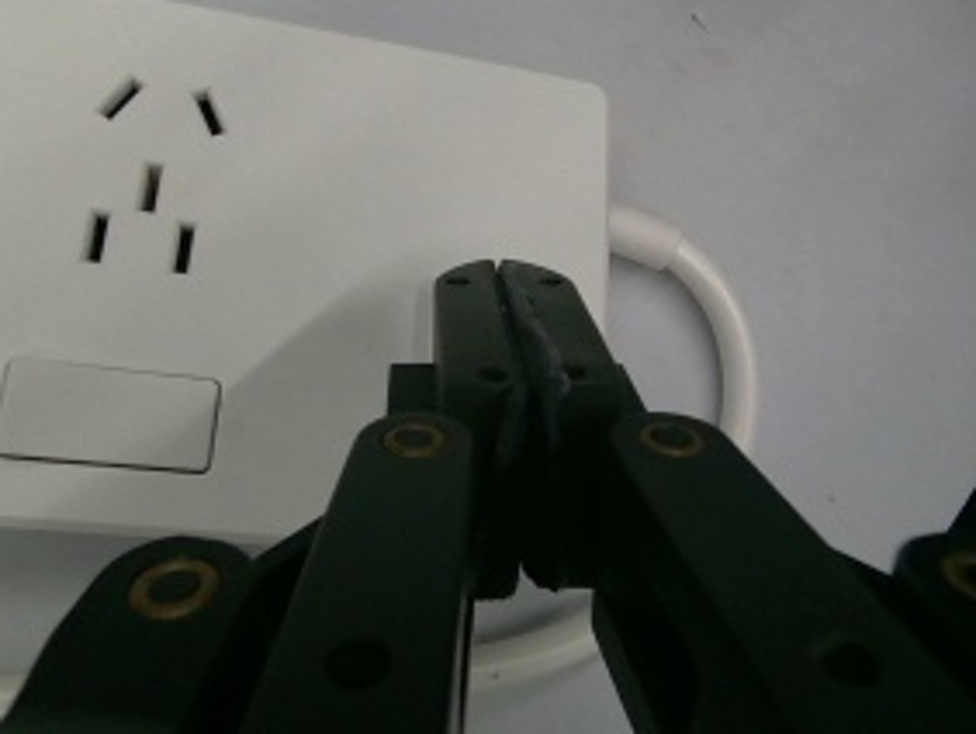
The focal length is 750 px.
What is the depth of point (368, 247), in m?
0.123
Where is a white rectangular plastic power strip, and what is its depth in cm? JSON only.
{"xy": [98, 209], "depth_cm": 11.4}
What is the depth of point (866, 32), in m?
0.193
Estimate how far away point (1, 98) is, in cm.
11.5
